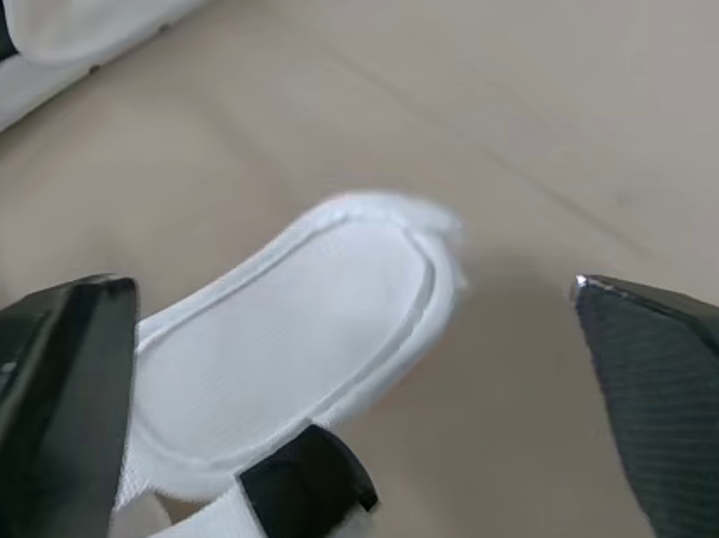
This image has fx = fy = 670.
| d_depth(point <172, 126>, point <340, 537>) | 131 mm |
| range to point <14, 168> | 238 mm |
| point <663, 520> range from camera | 85 mm |
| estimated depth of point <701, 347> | 76 mm |
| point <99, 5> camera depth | 239 mm |
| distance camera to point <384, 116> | 222 mm |
